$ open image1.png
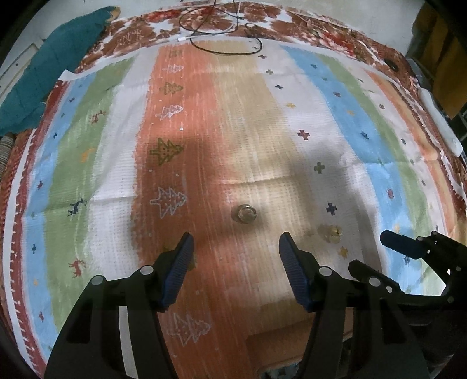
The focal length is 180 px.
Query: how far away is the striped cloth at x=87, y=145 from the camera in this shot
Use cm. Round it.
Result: 20cm
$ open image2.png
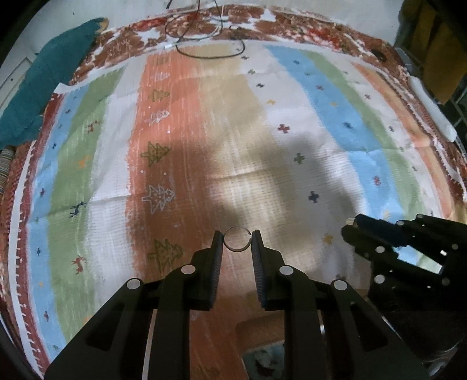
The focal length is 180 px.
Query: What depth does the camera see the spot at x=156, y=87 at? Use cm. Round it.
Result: 27cm
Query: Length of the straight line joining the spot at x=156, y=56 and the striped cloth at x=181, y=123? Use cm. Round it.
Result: 29cm
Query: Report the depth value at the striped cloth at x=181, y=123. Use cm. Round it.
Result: 24cm
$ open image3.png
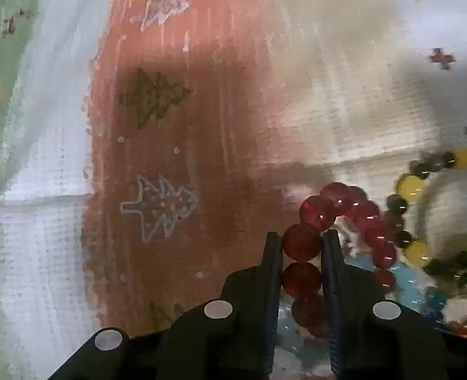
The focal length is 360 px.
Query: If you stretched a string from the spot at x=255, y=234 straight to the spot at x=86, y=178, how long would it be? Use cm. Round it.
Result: 10cm
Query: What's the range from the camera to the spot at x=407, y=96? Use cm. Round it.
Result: 19cm
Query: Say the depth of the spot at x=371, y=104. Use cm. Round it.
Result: 19cm
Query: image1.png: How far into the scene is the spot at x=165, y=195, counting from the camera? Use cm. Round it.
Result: 18cm
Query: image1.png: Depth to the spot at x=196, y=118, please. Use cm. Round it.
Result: 23cm
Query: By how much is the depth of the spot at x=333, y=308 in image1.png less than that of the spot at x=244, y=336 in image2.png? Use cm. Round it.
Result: 9cm
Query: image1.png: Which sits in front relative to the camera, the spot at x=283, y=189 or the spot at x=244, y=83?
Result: The spot at x=283, y=189
